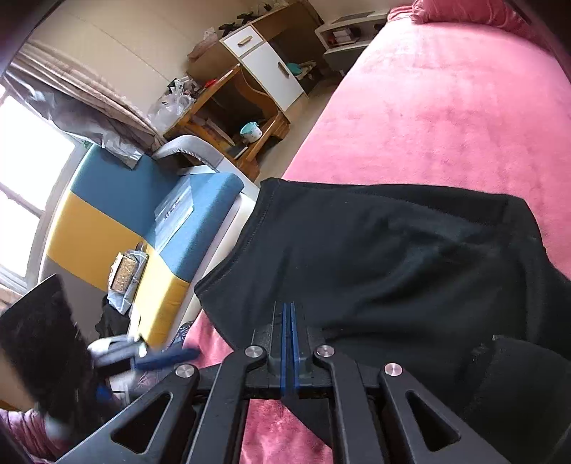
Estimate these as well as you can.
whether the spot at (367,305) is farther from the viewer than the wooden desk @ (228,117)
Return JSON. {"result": false}
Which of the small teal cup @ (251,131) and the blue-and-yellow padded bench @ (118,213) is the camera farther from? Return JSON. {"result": "small teal cup"}
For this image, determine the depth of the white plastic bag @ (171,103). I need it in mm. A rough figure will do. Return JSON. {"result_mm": 782}
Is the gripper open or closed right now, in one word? Closed
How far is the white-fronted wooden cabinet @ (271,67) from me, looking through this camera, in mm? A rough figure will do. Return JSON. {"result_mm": 991}
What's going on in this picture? A black gripper hovers over a dark grey garment spread on a pink plush blanket, with a blue-and-yellow padded seat and wooden furniture in the room behind.
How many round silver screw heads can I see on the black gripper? There are four round silver screw heads on the gripper.
